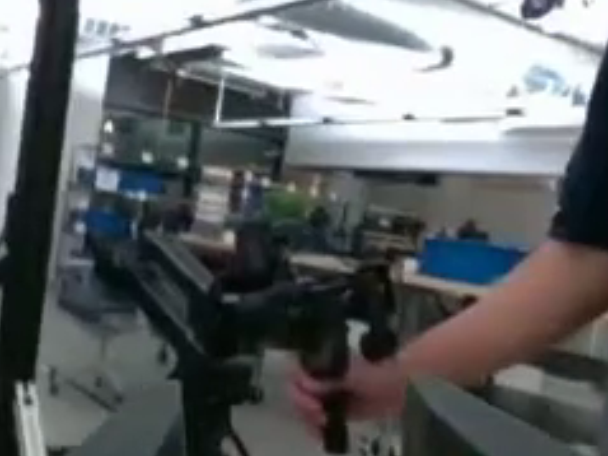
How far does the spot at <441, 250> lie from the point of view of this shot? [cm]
Somewhere near 384.5cm.
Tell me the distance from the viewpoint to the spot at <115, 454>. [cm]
The depth is 8.0cm.
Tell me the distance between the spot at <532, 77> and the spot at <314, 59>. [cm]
The distance is about 143.2cm.
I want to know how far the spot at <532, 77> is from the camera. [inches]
Close to 221.7in.
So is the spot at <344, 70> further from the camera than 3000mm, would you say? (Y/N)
Y.
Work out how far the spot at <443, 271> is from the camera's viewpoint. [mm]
It's roughly 3808mm from the lens.
